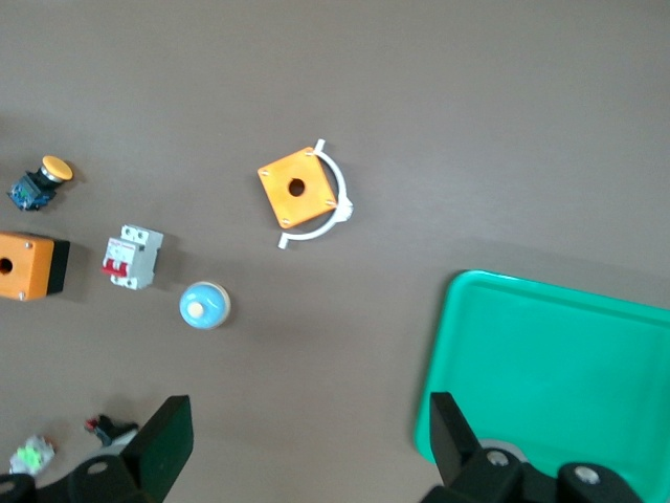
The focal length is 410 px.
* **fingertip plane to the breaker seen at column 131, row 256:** 13.7 inches
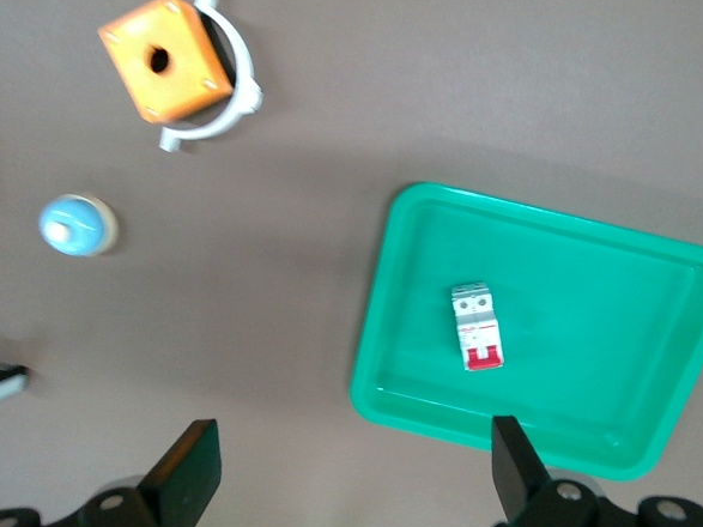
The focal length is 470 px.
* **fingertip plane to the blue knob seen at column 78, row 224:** 12.1 inches
